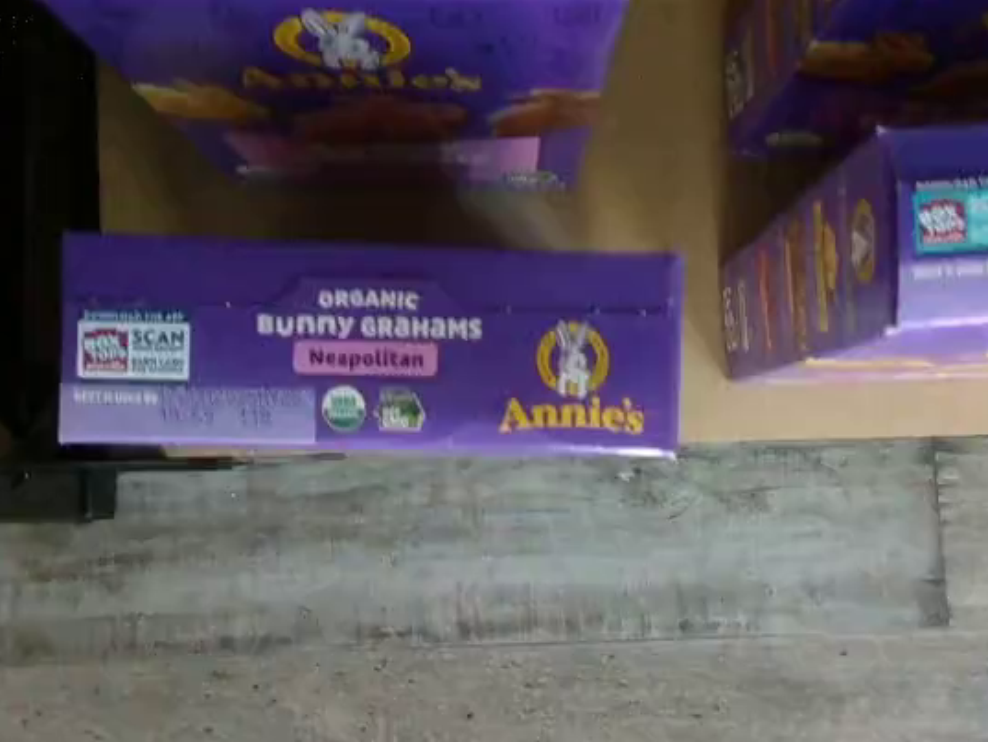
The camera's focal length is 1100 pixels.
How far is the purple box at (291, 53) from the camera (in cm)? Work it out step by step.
True size: about 13.3 cm
Opposite edges: (98, 53), (611, 53)
Apparent size = 611 - 98 = 513 px
Depth = focal length * true size / apparent size = 1100 * 13.3 / 513 = 28.5 cm
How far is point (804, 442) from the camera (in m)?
0.504
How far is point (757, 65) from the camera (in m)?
0.390
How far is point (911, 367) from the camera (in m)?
0.331
